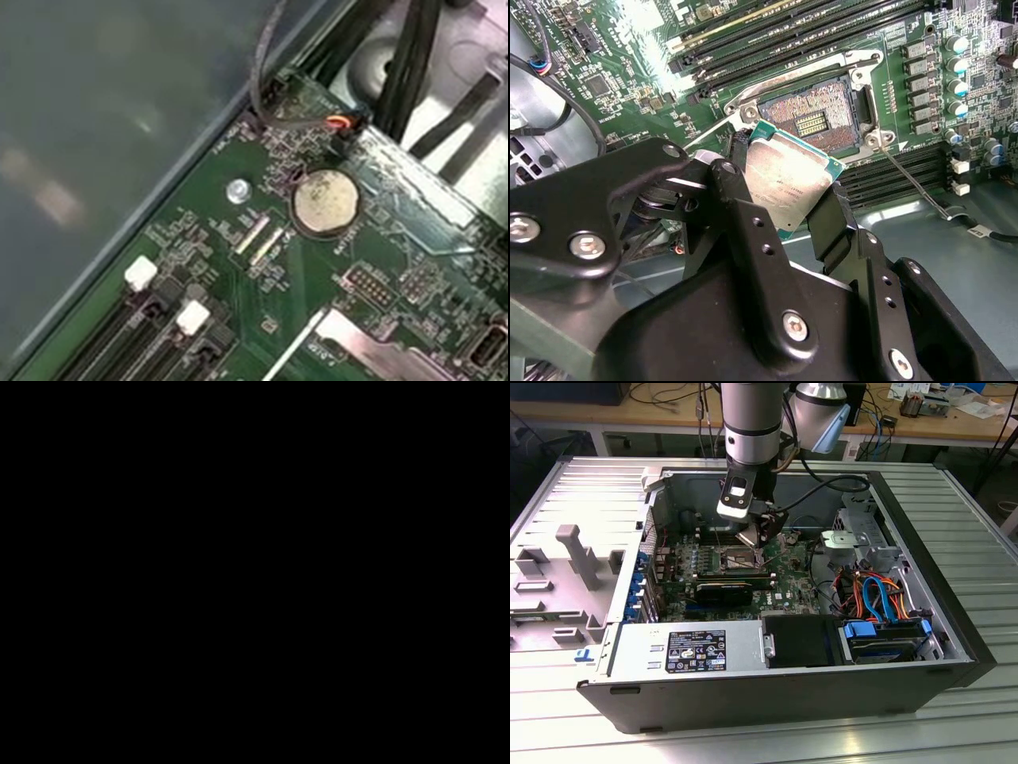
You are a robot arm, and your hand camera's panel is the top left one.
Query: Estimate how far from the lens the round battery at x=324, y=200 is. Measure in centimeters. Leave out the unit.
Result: 23.0
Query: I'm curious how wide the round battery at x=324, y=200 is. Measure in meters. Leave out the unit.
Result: 0.021
